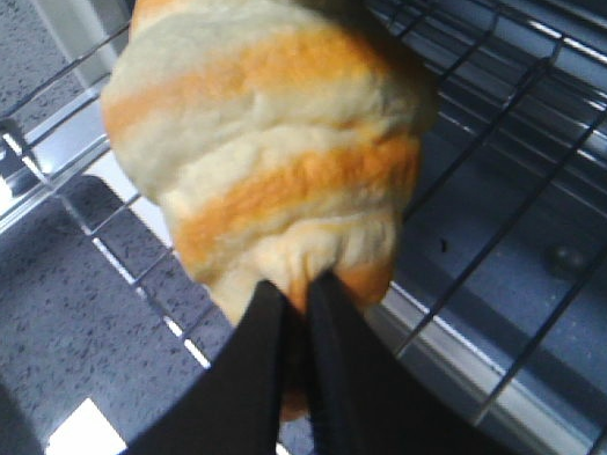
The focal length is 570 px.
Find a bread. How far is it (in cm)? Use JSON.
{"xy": [265, 109], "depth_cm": 11.5}
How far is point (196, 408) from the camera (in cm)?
7.2
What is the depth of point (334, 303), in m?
0.100
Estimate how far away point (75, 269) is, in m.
0.244
